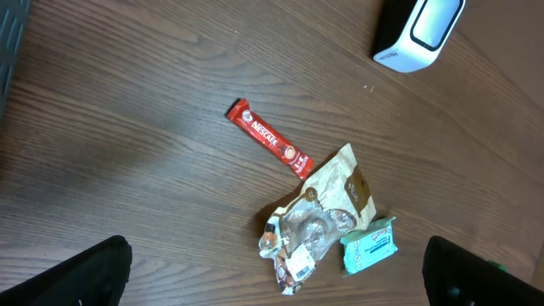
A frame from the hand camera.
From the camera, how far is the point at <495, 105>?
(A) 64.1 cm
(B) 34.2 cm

(A) 64.1 cm

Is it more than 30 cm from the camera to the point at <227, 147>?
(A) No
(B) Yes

(B) Yes

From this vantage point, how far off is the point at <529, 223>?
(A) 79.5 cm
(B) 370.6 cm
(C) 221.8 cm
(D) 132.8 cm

(A) 79.5 cm

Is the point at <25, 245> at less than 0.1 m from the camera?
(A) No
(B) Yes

(A) No

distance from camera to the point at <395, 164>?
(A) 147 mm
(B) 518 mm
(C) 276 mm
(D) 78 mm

(B) 518 mm

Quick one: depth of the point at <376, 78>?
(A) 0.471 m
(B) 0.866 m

(A) 0.471 m

